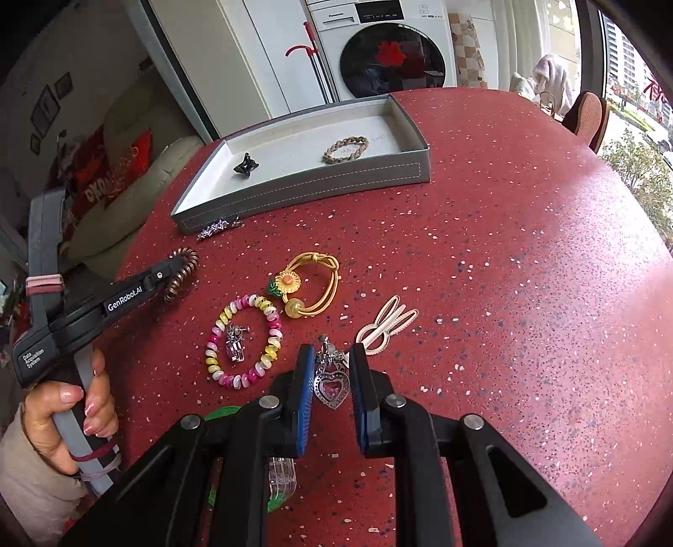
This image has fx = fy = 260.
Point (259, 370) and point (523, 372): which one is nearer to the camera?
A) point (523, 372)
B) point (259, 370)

A) point (523, 372)

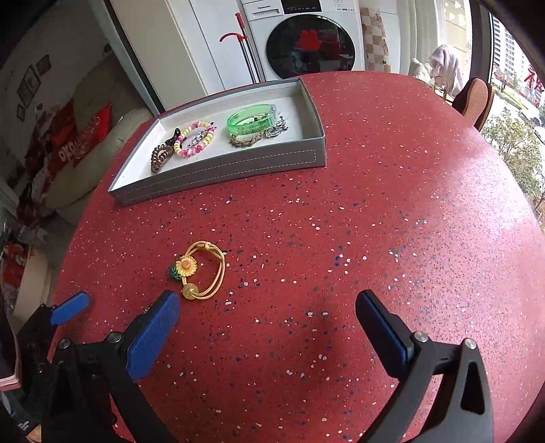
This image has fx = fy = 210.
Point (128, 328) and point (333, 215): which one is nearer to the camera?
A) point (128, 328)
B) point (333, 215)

A) point (128, 328)

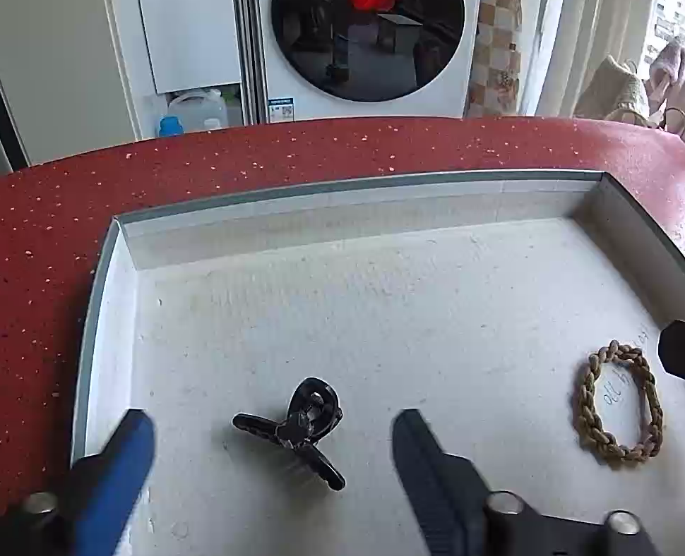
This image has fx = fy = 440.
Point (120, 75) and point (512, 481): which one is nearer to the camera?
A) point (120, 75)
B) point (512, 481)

B) point (512, 481)

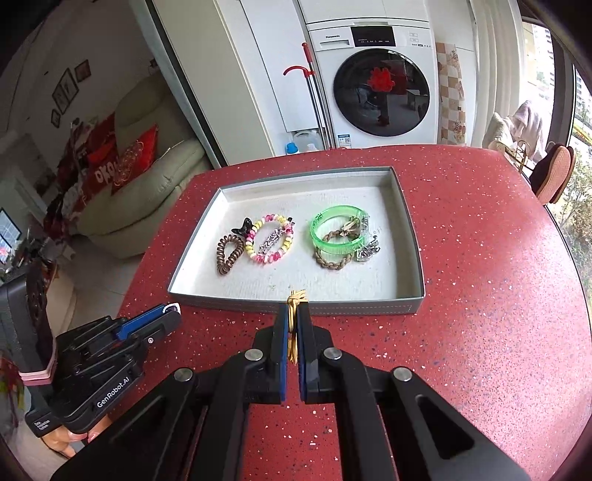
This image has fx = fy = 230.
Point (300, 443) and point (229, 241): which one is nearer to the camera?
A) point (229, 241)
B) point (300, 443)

B) point (300, 443)

